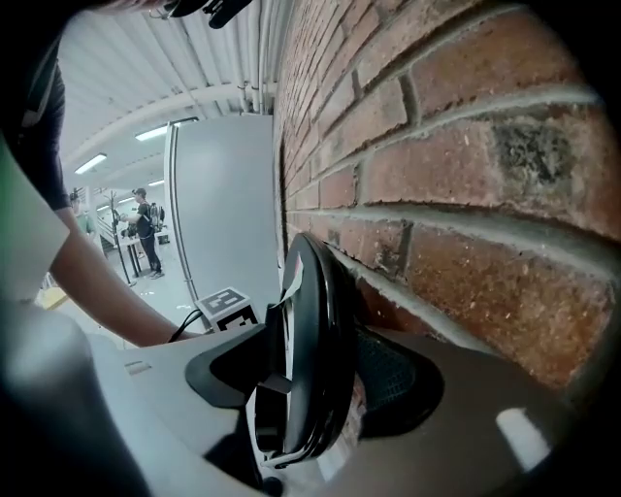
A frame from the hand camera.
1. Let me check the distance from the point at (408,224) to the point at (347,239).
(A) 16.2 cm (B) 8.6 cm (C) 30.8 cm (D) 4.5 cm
B
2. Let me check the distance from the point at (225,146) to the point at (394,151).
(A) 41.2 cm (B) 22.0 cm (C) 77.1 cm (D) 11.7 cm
C
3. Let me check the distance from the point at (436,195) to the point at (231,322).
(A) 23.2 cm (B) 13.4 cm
A
